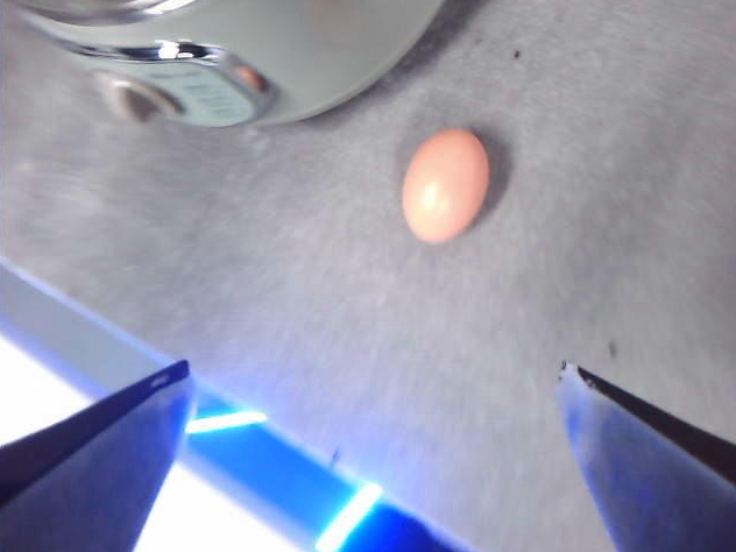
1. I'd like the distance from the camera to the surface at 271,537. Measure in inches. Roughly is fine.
12 in
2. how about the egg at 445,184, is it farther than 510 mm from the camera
no
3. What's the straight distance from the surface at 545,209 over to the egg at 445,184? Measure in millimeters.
61 mm
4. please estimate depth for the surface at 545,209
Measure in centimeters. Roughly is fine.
28 cm
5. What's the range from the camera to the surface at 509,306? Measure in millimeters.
284 mm
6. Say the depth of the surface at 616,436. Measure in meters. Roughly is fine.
0.09 m
